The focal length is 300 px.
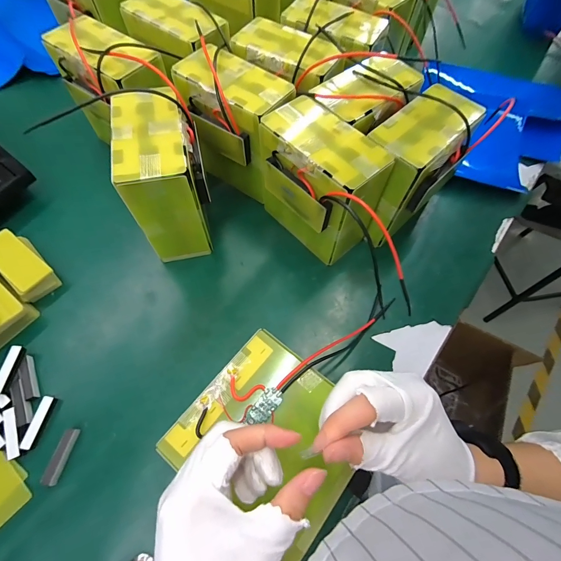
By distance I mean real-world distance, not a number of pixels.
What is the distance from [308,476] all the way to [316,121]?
0.34 meters

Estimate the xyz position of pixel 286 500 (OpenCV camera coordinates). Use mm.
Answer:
(3, 123, 164)

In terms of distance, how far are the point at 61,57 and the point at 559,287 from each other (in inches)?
72.50

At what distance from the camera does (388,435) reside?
7.74 inches

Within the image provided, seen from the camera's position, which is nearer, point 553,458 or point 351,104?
point 553,458

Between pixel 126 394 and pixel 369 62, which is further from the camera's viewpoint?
pixel 369 62

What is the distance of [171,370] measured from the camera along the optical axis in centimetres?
36.5

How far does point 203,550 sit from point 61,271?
1.308 feet

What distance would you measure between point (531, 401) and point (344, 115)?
120.5cm

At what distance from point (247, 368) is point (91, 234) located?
32.1 cm

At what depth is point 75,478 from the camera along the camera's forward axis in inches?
12.07

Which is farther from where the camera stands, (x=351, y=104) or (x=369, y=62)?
(x=369, y=62)

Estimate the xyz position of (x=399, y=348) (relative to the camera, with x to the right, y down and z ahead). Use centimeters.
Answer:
(14.8, 8.6, 37.2)

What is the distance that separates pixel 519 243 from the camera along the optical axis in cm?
134.6

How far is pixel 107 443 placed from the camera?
12.69 inches

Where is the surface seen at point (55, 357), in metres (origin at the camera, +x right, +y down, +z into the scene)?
(-0.263, 0.091, 0.357)

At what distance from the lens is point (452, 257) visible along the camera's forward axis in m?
0.43

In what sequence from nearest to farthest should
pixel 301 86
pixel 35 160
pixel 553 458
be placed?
pixel 553 458
pixel 301 86
pixel 35 160

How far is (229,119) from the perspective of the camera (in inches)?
14.58

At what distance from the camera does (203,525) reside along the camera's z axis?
0.15 m

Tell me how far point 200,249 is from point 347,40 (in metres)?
0.35

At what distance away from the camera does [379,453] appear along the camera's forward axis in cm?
18.9

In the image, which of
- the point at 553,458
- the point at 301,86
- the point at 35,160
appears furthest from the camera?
the point at 35,160
